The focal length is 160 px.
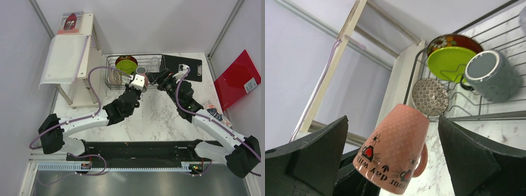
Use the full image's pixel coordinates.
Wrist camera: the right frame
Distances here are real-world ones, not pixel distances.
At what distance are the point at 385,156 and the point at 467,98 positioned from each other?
0.367 meters

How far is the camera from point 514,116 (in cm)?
32.8

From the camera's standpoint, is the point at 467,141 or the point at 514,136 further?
the point at 514,136

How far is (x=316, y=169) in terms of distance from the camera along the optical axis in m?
0.089

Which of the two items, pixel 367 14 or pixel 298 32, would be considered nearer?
pixel 367 14

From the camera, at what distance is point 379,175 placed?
0.511 feet

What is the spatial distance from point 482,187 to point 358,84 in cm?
82.4

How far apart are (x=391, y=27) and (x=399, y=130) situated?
1.952ft

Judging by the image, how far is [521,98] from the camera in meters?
0.344

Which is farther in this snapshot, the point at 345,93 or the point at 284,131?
the point at 345,93

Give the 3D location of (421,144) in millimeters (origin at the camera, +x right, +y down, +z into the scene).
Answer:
(30, 53, 182)

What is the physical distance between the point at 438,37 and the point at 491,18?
0.235m

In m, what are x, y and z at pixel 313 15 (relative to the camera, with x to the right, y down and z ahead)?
(-0.380, -0.385, 0.735)

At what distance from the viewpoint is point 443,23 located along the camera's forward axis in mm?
585

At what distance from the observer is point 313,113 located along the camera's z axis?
0.390 meters

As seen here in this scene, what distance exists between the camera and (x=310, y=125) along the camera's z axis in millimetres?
381

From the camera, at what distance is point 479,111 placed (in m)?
0.409
